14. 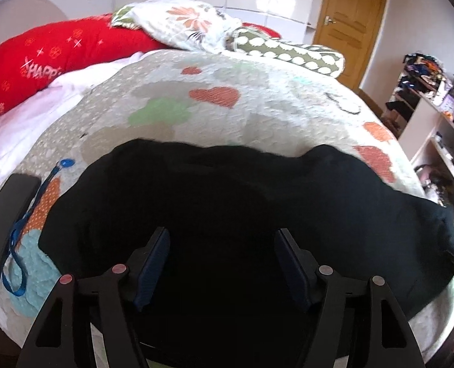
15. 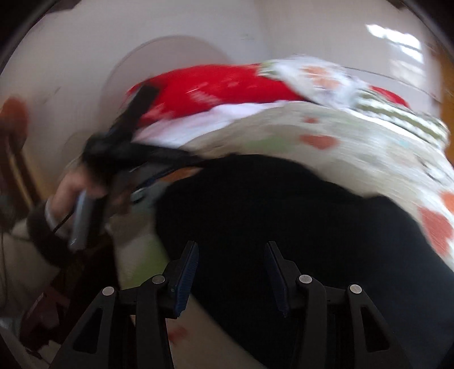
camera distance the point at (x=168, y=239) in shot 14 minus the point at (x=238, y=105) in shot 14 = -19cm
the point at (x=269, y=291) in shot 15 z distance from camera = 13cm
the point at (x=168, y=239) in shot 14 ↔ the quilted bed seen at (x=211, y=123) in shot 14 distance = 18cm
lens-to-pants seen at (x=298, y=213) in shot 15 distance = 16cm
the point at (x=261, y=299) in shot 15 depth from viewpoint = 12cm
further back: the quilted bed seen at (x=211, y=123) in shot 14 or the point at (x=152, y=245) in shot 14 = the quilted bed seen at (x=211, y=123) in shot 14
